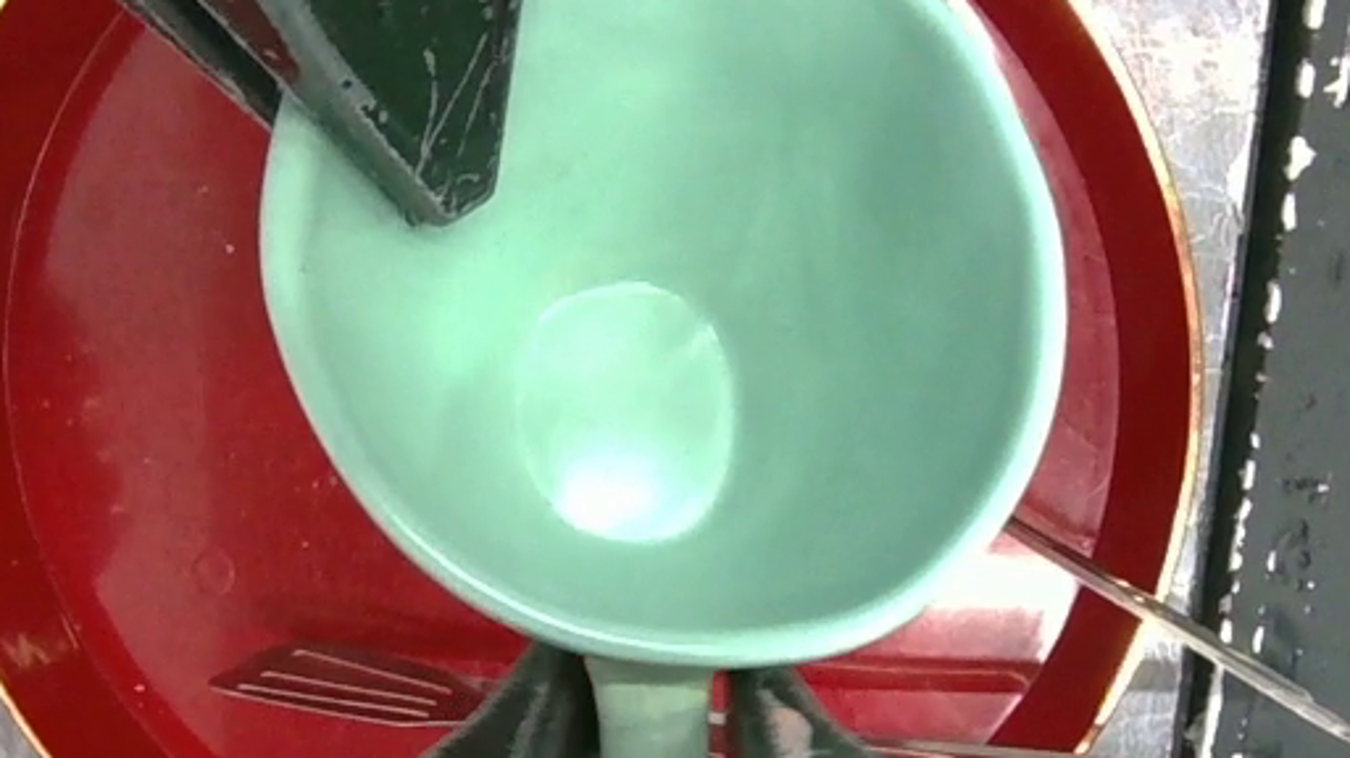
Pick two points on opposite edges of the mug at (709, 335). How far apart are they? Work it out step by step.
True size ~ 8.3 cm
Opposite edges: (390, 536), (1028, 136)
Size in pixels = sqrt((1028 - 390)**2 + (536 - 136)**2) = 753 px
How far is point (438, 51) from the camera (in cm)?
12.1
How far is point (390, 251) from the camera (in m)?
0.140
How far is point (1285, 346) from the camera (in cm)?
26.8
